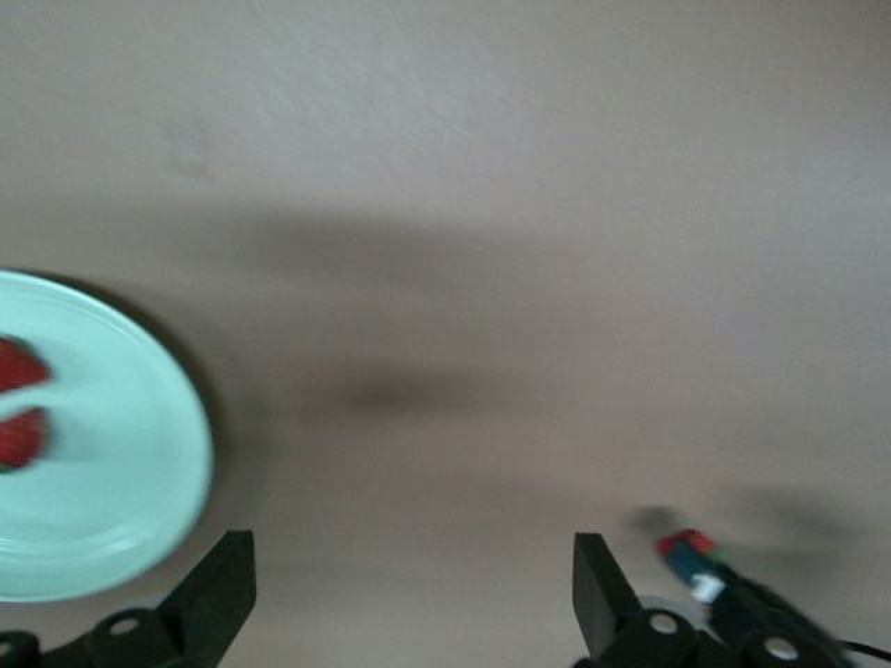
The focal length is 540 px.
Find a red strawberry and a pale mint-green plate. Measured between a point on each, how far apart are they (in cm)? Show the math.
Red strawberry: at (22, 432), depth ≈ 29.4 cm
Pale mint-green plate: at (113, 494), depth ≈ 32.2 cm
Difference across the image ≈ 5.3 cm
Depth difference = 32.2 − 29.4 = 2.8 cm
Total distance = √(difference across the image² + depth difference²) = √(5.3² + 2.8²) = 6.0 cm
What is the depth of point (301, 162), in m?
0.290
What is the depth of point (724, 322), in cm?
36.0
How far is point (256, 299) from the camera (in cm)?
30.8
